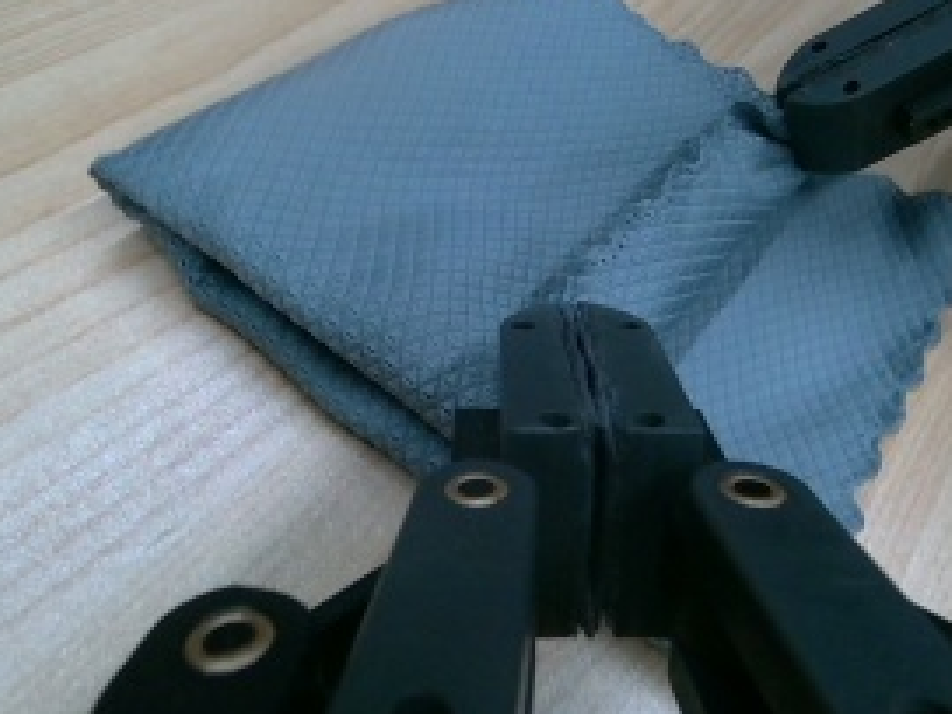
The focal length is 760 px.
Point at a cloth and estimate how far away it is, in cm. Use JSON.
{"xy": [453, 152], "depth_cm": 13.7}
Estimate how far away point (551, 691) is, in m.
0.106
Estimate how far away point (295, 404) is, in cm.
11.2
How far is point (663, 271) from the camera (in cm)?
12.6
